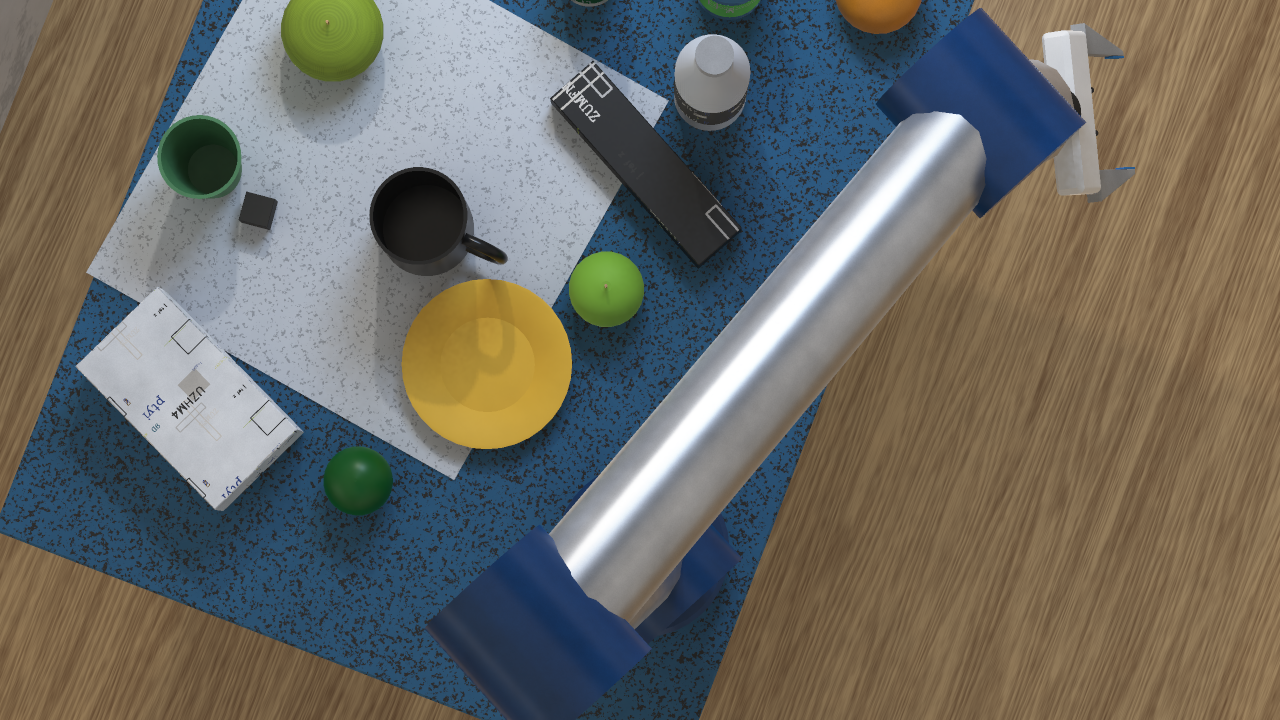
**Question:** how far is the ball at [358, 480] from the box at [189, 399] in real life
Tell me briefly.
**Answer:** It's about 0.15 metres.

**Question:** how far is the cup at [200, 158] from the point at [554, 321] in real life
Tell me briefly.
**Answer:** It's about 0.32 metres.

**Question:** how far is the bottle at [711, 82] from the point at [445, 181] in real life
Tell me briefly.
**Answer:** It's about 0.24 metres.

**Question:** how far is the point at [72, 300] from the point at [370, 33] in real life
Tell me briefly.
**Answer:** It's about 0.92 metres.

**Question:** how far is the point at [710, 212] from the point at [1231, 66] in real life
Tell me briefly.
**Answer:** It's about 1.00 metres.

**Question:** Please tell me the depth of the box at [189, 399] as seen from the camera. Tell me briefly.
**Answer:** The depth is 2.93 metres.

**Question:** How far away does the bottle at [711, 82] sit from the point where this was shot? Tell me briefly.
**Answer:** 2.81 metres.

